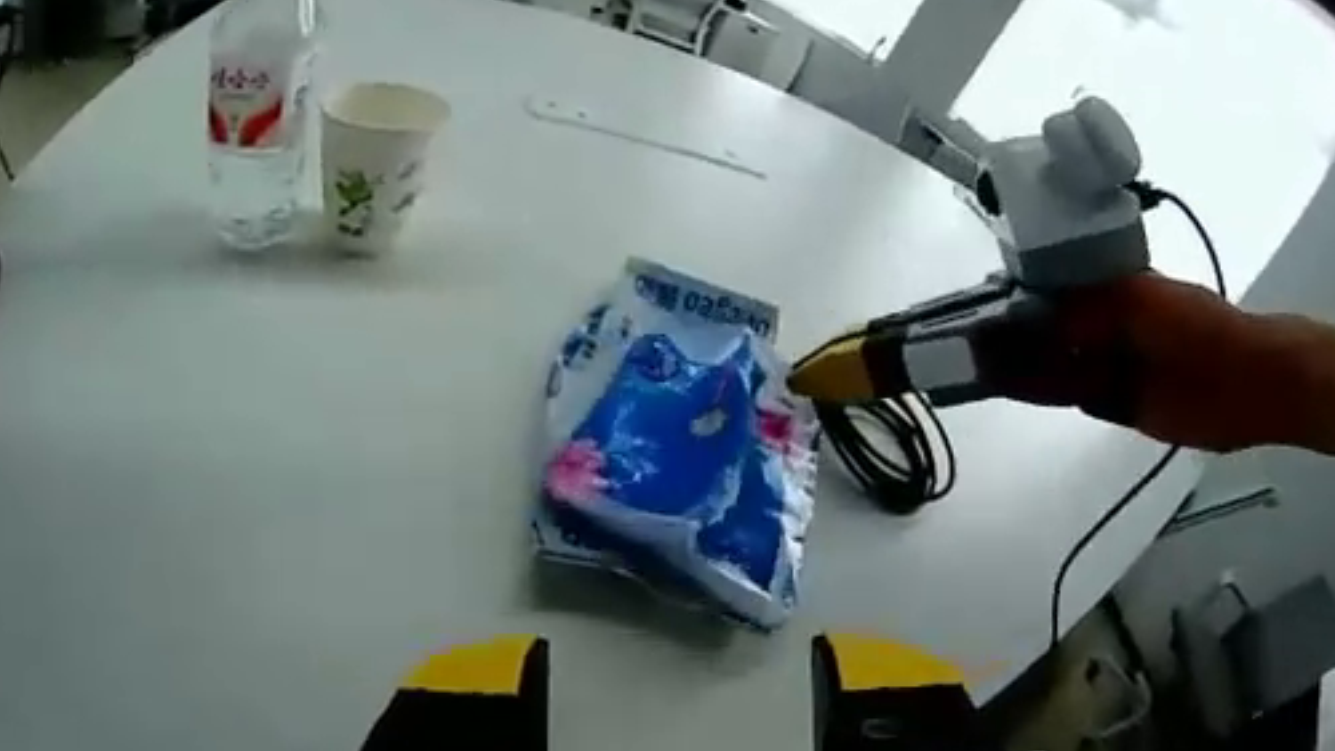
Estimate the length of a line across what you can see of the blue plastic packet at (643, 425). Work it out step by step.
Actual span: about 12.6 cm
Endpoints: (547, 392), (812, 483)
Span in pixels = sqrt((812 - 547)^2 + (483 - 392)^2) = 280 px
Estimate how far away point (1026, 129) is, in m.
2.154
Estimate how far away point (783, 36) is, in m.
3.282
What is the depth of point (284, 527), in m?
0.161
